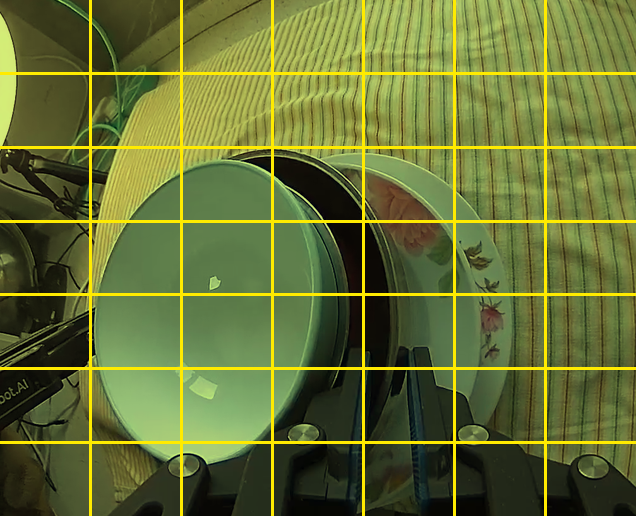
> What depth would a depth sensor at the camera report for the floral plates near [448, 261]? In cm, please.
Depth: 15.7 centimetres.
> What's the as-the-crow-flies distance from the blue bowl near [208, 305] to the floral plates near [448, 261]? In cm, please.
Approximately 10.0 centimetres.
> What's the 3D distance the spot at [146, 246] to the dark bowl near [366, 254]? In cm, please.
9.5 centimetres or so.
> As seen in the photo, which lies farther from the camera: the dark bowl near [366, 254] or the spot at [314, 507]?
The dark bowl near [366, 254] is deeper.
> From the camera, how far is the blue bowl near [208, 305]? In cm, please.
About 15.1 centimetres.
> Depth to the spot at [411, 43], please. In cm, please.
About 25.6 centimetres.
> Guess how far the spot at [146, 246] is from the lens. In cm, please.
It's 15.9 centimetres away.
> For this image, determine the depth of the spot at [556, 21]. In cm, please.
The camera is 20.0 centimetres from the spot at [556, 21].
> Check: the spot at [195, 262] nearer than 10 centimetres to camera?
No
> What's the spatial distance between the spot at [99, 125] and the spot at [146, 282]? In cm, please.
About 47.4 centimetres apart.
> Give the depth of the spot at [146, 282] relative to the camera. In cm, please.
Roughly 15.8 centimetres.
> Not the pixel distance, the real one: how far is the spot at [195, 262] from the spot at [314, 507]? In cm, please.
Around 11.2 centimetres, point to point.
